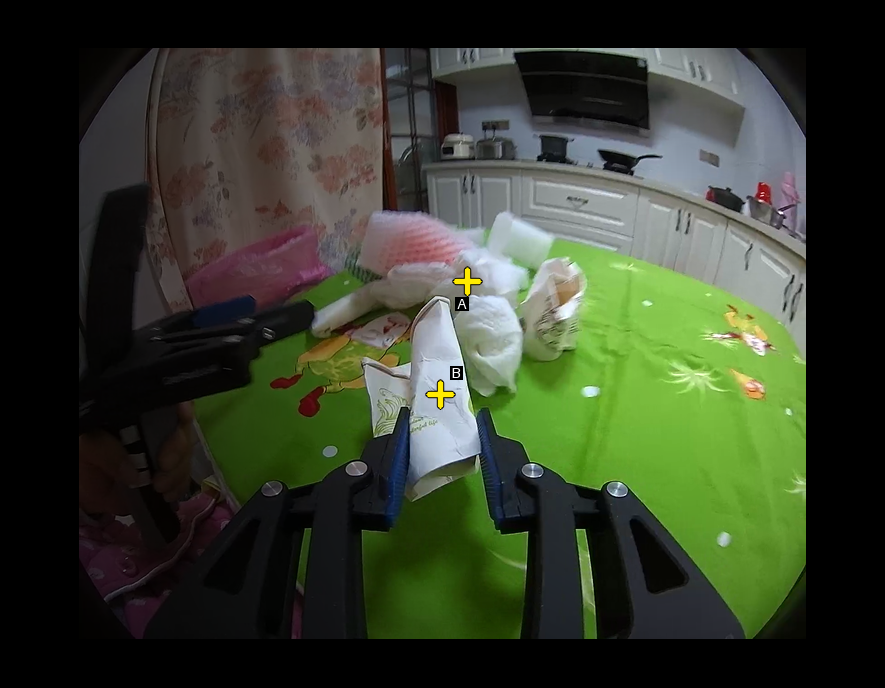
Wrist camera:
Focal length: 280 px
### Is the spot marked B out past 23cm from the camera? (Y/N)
N

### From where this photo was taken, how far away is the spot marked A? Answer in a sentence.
The range from the camera to the spot marked A is 23.2cm.

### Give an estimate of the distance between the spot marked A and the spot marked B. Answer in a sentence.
The distance from the spot marked A to the spot marked B is 14.1cm.

